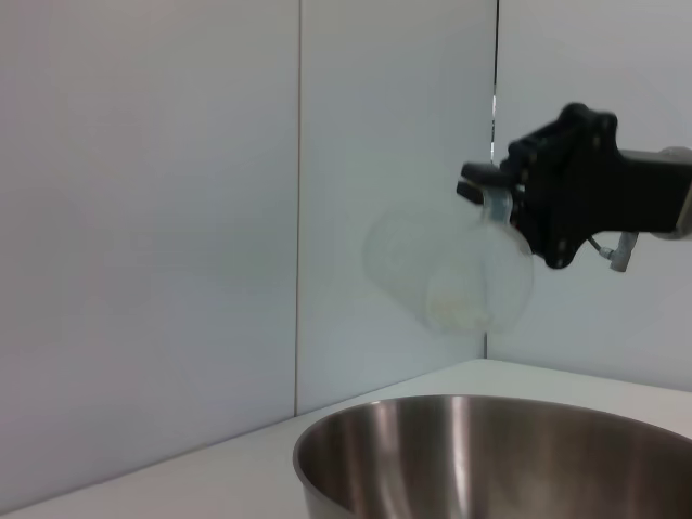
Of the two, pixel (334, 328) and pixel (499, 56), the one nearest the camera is pixel (334, 328).
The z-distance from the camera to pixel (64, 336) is 48.7 centimetres.
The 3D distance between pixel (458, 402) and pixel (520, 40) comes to 64.7 centimetres.
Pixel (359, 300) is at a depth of 75.3 centimetres.
